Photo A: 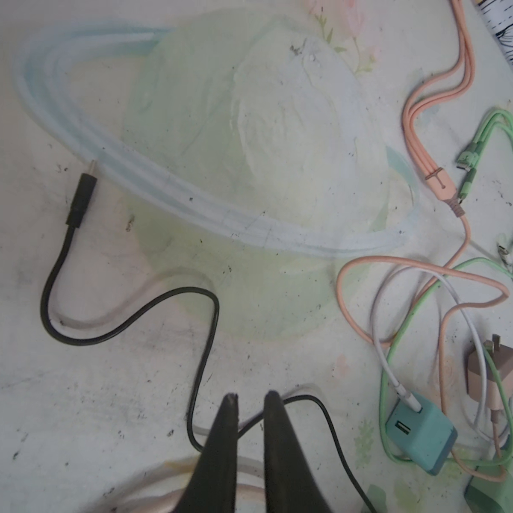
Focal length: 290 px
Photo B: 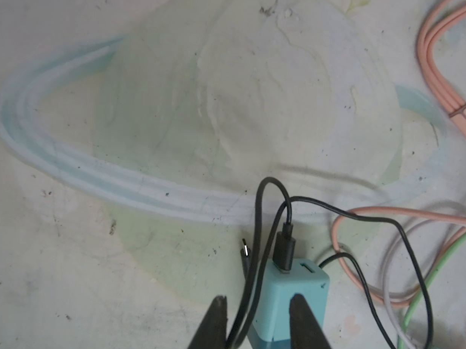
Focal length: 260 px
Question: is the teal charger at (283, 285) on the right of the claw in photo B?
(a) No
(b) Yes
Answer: b

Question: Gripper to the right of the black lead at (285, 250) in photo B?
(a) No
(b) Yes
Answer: a

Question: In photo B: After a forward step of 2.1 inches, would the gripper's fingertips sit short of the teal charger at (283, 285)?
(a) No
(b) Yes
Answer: a

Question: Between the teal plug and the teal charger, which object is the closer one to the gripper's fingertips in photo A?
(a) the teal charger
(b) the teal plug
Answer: a

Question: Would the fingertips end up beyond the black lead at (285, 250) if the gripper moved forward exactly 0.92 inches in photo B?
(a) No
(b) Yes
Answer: a

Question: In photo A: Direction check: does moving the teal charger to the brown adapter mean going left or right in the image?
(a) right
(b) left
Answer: a

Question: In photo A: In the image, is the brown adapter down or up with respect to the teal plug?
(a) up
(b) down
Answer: a

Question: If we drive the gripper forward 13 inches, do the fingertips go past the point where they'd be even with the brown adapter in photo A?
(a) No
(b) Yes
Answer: b

